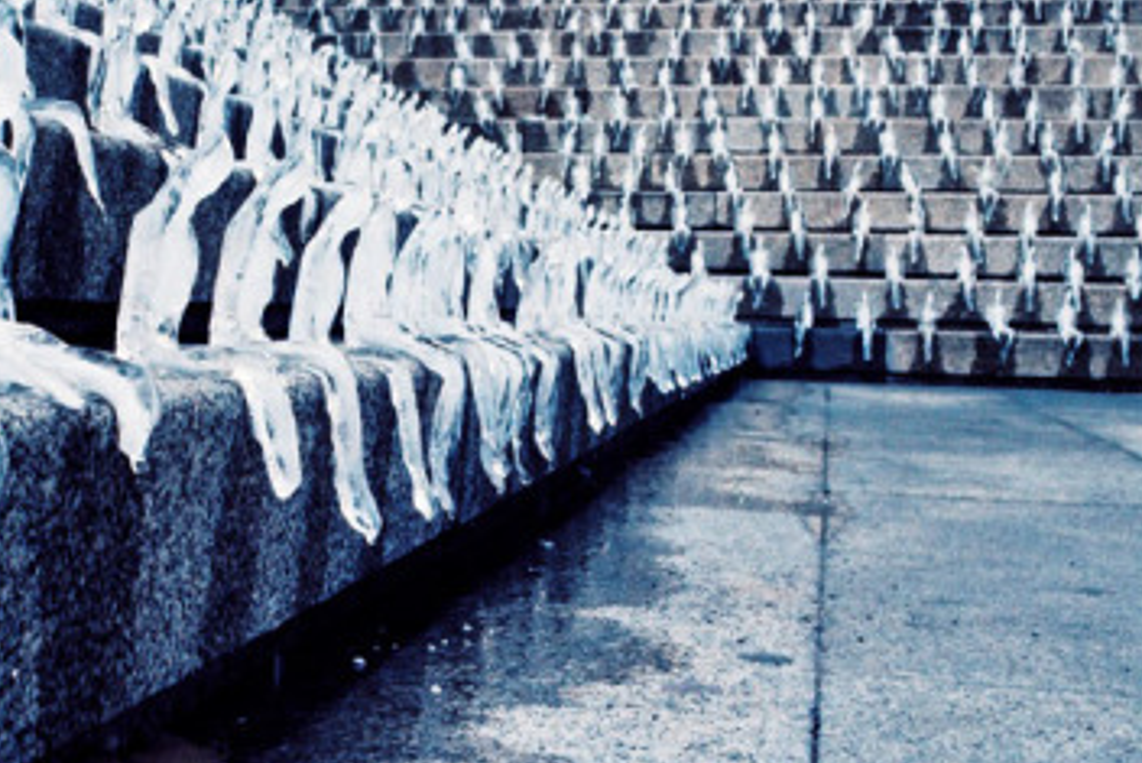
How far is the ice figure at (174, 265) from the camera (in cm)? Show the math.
Edges: (213, 138), (147, 365)
Physical size: about 24.4 cm
Size in the image = sqrt((213 - 147)^2 + (365 - 138)^2) = 236 px
Focal length: about 1990 px
Depth = focal length * physical size / size in the image = 1990 * 24.4 / 236 = 205.7 cm
